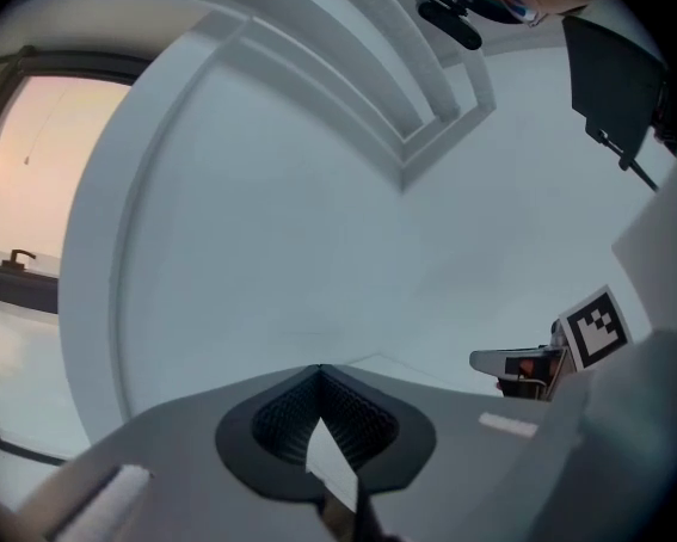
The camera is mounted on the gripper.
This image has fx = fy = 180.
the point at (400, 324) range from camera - 788 mm
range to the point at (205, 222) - 303 mm
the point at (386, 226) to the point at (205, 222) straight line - 681 mm
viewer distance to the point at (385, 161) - 772 mm
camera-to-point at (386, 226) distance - 782 mm
